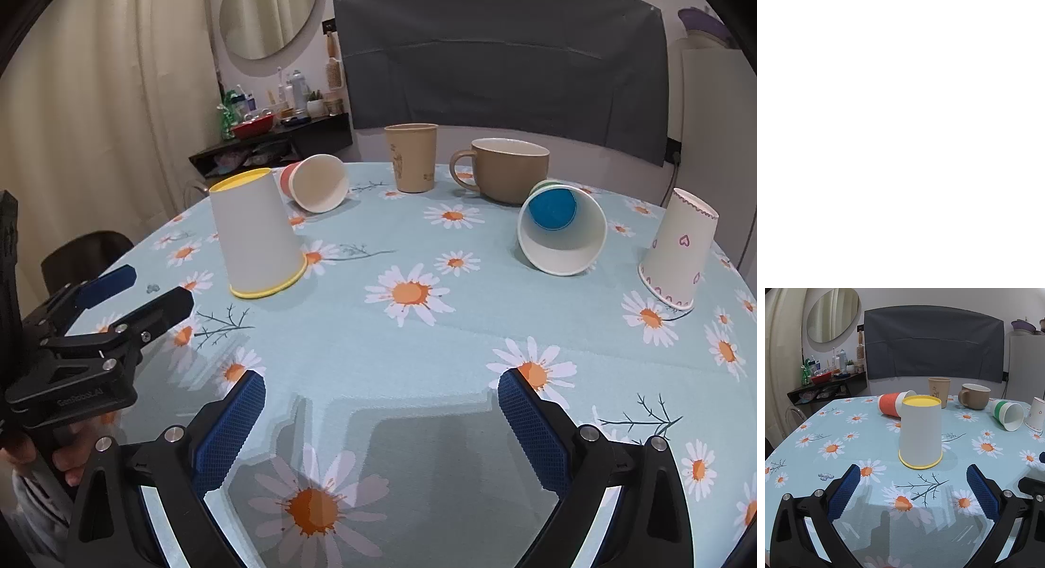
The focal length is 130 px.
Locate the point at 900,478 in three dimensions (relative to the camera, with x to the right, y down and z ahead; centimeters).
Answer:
(-0.7, 6.8, 17.3)

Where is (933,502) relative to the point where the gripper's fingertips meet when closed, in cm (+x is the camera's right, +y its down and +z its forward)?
(2.5, 5.2, 0.6)

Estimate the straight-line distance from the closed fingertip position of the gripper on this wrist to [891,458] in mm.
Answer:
84

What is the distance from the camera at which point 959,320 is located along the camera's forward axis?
0.690m

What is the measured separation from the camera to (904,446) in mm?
185

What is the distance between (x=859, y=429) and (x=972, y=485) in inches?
10.38

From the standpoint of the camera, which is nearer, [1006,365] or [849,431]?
[849,431]

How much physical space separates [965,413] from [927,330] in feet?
2.589

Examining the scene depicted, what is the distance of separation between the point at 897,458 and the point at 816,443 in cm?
18.7

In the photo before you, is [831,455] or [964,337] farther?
[964,337]

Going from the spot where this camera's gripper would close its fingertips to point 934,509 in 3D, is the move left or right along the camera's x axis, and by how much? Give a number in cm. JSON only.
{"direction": "right", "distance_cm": 2.5}

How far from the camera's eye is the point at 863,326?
0.786 meters

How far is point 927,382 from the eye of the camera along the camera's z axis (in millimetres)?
978

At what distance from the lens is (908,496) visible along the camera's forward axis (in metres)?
0.145

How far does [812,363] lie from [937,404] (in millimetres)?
1211

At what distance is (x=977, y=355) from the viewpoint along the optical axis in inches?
32.10

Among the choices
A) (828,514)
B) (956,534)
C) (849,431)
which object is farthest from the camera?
(849,431)

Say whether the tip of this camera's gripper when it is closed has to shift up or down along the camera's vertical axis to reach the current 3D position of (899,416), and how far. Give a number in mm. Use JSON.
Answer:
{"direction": "up", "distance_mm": 63}

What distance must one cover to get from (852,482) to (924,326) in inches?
41.02

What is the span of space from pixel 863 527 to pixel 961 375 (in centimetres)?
107.7

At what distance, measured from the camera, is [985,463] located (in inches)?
7.09

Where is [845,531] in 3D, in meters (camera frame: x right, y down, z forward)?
(-0.068, 0.112, 0.101)

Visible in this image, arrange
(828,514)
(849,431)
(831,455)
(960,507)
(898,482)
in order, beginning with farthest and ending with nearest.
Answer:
(849,431)
(831,455)
(898,482)
(960,507)
(828,514)

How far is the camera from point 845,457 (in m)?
0.210

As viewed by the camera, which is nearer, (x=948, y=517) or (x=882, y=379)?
(x=948, y=517)

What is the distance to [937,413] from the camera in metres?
0.162

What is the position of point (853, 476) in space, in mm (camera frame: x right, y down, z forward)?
(-43, 41, 101)
